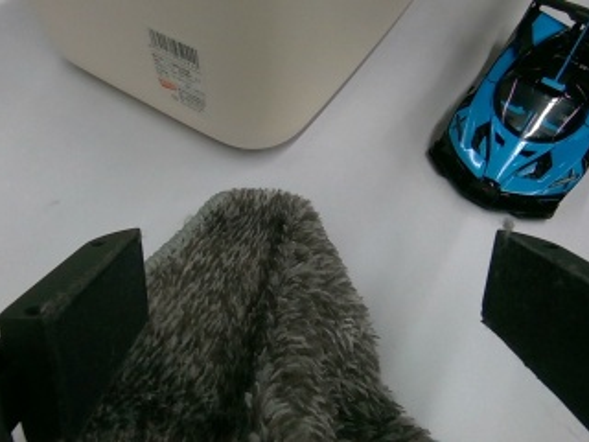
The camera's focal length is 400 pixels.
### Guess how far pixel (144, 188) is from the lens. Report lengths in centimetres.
19.4 cm

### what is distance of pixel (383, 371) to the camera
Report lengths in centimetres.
15.8 cm

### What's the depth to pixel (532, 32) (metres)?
0.240 m

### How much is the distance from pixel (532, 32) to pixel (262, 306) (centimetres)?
23.0 cm

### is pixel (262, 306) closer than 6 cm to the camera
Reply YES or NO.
NO

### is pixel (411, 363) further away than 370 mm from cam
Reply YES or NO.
NO

